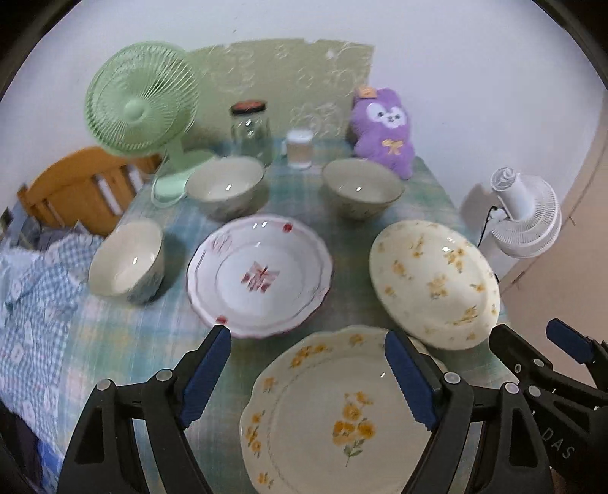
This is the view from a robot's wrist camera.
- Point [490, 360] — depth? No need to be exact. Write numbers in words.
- nine inches
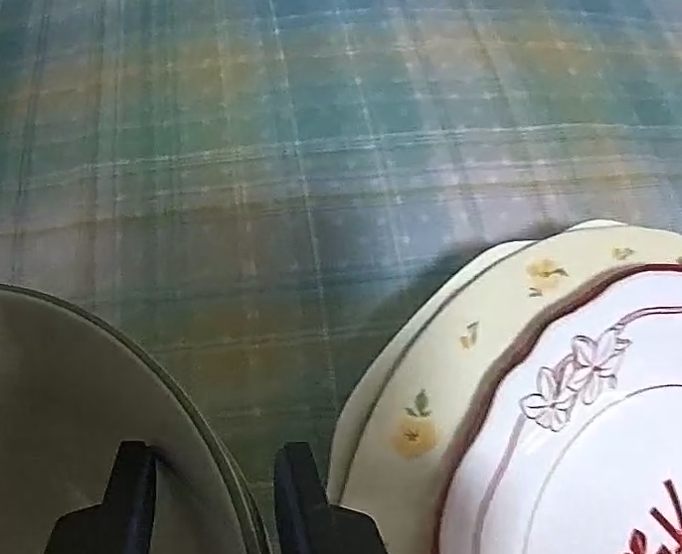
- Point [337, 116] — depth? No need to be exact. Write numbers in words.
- ten inches
